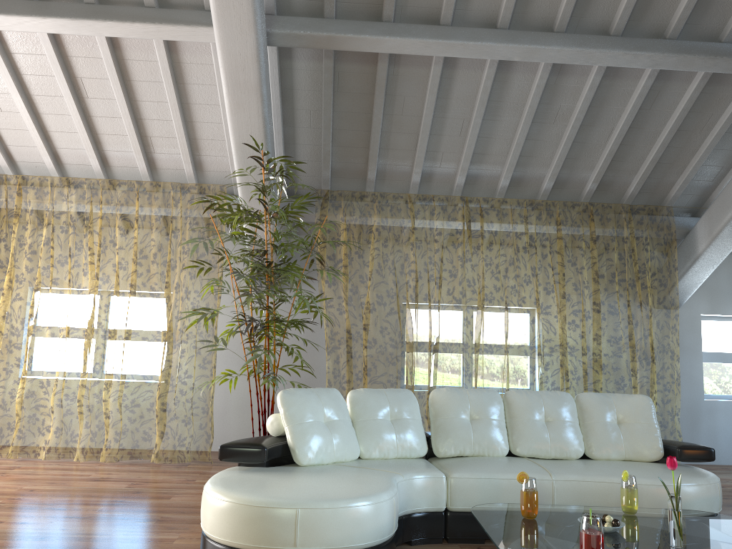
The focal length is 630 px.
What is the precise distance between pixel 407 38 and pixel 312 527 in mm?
3404

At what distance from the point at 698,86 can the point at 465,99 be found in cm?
186

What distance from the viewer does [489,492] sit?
3403 mm

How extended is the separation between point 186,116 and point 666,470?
14.8ft

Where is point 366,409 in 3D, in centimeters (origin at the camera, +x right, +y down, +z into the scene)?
(0, 81, 381)

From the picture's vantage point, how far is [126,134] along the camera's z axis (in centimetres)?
566

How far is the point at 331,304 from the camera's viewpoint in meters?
12.3

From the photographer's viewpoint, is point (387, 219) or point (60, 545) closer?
point (60, 545)

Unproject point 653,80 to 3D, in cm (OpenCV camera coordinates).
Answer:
(229, -155, 506)

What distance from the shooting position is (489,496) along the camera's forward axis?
340cm

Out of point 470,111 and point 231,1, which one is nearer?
point 231,1

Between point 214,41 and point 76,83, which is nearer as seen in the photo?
point 214,41

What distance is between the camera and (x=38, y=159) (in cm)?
592

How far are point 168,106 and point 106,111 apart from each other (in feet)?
1.79

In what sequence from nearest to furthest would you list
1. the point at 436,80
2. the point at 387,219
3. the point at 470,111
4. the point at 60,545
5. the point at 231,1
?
the point at 60,545 → the point at 231,1 → the point at 436,80 → the point at 470,111 → the point at 387,219

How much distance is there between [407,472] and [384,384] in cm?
811

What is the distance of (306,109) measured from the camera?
5.41m

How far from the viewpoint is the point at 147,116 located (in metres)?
5.49

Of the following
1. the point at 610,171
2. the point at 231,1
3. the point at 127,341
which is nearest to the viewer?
the point at 231,1

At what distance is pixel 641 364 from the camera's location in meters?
10.7

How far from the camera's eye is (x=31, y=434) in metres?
13.1

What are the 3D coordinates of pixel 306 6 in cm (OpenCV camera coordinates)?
(-43, -195, 462)

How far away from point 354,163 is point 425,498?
344 centimetres
